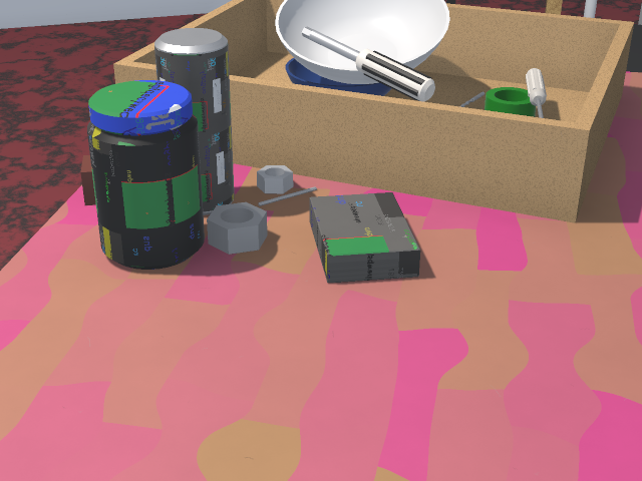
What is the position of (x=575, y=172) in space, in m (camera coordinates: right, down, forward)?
(0.187, -0.050, 0.703)

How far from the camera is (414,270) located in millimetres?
646

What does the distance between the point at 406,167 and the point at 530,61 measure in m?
0.291

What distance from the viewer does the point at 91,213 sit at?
0.730 metres

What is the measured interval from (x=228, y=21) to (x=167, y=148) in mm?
399

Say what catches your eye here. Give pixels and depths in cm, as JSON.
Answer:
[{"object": "bowl", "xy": [360, 31], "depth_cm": 95.3}, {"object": "nut", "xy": [275, 179], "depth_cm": 75.7}, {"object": "jar", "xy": [146, 173], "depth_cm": 61.5}]

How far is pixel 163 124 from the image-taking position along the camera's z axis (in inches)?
23.91

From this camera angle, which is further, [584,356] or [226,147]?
[226,147]

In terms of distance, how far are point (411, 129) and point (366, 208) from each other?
0.086m

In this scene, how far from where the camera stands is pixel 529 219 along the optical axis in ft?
2.380

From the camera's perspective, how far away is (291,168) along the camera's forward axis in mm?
795

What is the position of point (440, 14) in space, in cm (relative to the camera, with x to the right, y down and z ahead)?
(11.4, -21.5, 90.6)

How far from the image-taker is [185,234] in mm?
650

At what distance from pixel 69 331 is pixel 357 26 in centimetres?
49.7

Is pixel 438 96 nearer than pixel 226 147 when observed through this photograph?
No

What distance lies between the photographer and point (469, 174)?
28.97 inches

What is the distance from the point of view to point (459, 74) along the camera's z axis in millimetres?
1007
